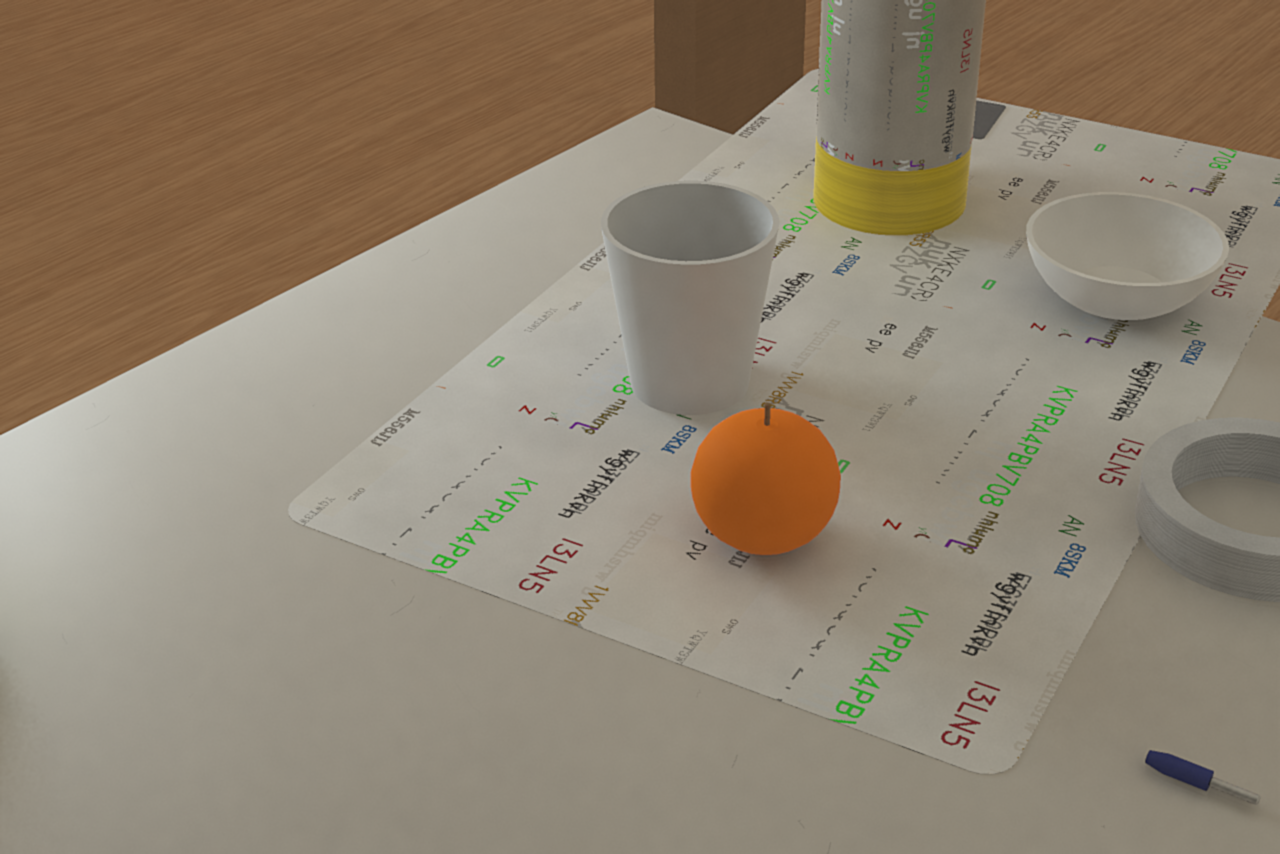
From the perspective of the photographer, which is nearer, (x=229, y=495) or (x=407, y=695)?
(x=407, y=695)

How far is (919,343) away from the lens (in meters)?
0.91

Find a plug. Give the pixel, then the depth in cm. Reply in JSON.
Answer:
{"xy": [1196, 775], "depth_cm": 65.1}

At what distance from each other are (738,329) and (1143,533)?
203mm

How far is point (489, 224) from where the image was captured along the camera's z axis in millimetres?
1026

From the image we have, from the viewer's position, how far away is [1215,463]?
2.650 ft

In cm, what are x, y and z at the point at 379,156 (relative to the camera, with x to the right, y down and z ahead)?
(-35.9, -37.3, 247.5)

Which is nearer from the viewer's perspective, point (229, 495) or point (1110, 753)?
point (1110, 753)

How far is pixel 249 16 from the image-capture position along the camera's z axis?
2.91 m

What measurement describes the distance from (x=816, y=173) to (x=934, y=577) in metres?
0.34

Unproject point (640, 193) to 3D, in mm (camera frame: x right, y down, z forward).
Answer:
(0, -112, 860)

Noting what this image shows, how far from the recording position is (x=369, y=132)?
8.333ft

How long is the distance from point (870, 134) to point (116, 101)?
191.9 cm

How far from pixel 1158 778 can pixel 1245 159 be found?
0.54 metres

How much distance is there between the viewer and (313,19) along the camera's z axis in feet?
9.50

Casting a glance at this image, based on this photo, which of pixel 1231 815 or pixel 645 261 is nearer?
pixel 1231 815

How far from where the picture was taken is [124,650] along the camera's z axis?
72.7 cm

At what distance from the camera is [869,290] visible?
956 millimetres
